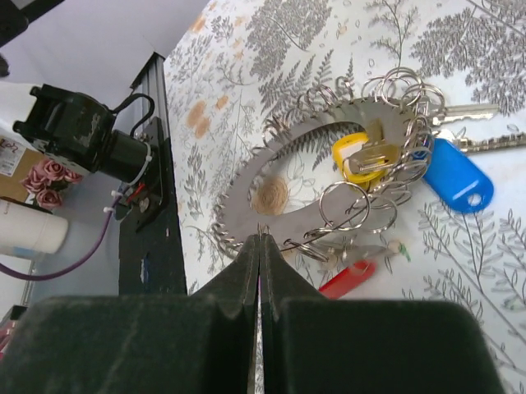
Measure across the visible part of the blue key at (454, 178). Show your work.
Real size ~ 2.2 cm
Opposite edges: (438, 196), (471, 161)
Size in the image = sqrt((471 - 438)**2 + (196 - 161)**2) = 48 px
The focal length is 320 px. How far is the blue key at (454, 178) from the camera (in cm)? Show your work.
Distance = focal length * real size / size in the image = 320 * 2.2 / 48 = 14.7 cm
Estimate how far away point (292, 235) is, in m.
0.158
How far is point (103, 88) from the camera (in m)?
0.676
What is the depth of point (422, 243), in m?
0.167
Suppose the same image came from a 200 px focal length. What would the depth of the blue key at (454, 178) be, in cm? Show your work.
Distance = focal length * real size / size in the image = 200 * 2.2 / 48 = 9.2 cm
